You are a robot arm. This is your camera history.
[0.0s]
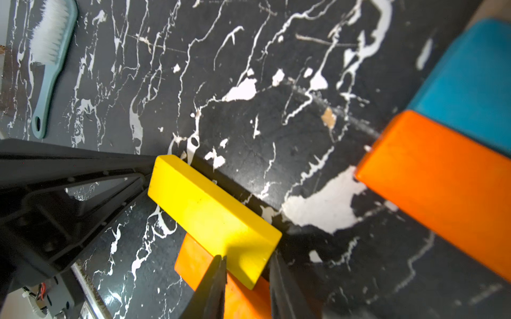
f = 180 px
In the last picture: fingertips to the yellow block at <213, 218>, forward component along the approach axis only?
0.7 centimeters along the approach axis.
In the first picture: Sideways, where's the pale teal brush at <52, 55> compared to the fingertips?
Approximately 20.2 centimeters left.
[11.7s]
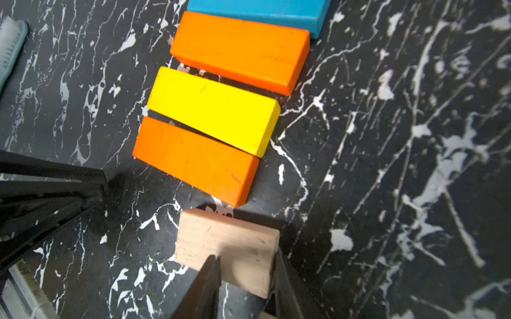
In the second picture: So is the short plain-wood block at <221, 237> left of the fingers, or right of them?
I'm going with left.
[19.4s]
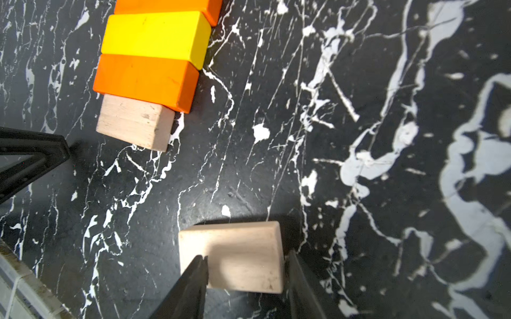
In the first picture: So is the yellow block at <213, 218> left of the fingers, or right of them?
Pretty sure it's left.
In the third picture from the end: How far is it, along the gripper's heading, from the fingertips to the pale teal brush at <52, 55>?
Close to 14.5 centimeters.
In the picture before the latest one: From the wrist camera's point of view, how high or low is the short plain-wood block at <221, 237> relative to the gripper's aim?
I'd say 1.3 centimeters up.
